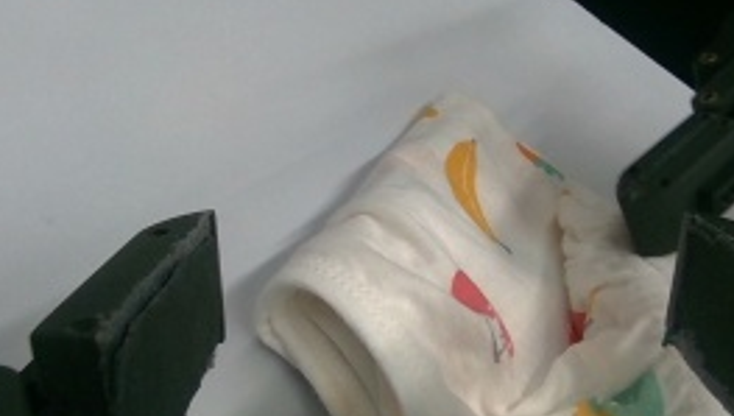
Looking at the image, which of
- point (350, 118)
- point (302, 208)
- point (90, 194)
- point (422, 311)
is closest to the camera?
point (422, 311)

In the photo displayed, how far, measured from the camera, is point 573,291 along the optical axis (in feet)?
0.597

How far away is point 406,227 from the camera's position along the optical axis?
6.05 inches

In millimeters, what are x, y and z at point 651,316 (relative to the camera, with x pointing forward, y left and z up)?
(160, -77, -29)

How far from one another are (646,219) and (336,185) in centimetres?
9.2

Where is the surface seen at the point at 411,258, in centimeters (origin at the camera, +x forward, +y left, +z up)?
(14.6, -1.1, -1.2)

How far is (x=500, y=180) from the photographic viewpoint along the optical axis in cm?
21.3

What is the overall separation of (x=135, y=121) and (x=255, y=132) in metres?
0.036

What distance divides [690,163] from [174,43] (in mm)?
166

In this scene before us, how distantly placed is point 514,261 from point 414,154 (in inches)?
1.81

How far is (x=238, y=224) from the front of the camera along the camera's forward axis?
0.168 meters

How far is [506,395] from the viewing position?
0.459 ft

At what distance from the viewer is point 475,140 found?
0.218 m

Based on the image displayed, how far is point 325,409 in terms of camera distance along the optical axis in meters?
0.142

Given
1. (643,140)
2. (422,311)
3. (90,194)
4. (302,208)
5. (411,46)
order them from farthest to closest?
(643,140)
(411,46)
(302,208)
(90,194)
(422,311)

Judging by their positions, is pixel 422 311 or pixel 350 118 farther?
pixel 350 118

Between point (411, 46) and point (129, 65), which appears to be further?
point (411, 46)

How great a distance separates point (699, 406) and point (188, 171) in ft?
0.489

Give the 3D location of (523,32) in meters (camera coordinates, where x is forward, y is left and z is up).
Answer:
(0.339, -0.089, 0.100)

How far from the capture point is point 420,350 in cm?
12.6

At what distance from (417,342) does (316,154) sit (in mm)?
90

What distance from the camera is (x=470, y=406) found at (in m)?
0.126

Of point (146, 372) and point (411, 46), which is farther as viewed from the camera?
point (411, 46)
